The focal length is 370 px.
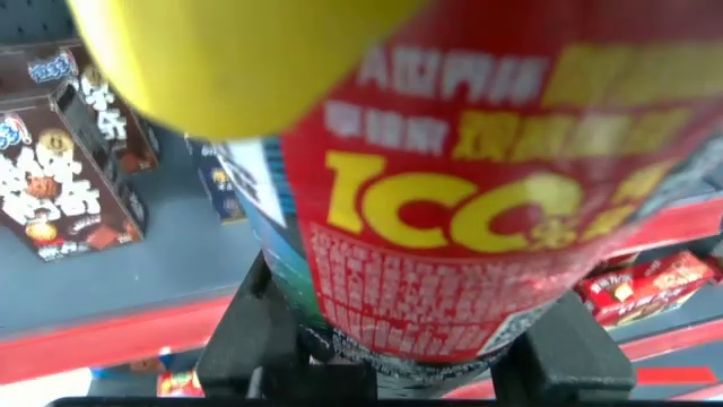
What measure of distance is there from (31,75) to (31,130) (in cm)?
11.9

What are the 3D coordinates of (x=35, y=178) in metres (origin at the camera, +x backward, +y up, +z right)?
(-0.265, 0.021, -0.240)

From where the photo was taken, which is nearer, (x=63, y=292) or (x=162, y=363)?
(x=63, y=292)

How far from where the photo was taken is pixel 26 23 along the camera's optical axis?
380 mm

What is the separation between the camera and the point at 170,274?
1.022 ft

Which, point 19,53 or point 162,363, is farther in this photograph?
point 162,363

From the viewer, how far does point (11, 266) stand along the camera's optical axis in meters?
0.318

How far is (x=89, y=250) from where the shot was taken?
1.075 feet

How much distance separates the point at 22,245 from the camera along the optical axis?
0.334 meters

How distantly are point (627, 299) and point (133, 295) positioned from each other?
729 mm

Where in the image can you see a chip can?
(453,193)

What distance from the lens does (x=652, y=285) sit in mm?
642

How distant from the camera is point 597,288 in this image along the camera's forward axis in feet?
2.118

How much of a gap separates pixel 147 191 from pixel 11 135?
0.488 feet

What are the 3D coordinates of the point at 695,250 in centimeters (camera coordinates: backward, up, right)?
(-68.9, -8.3, 62.5)

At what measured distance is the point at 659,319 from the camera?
27.88 inches

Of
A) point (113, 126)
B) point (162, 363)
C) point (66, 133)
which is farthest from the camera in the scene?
point (162, 363)

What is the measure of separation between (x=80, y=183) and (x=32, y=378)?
15.6 centimetres
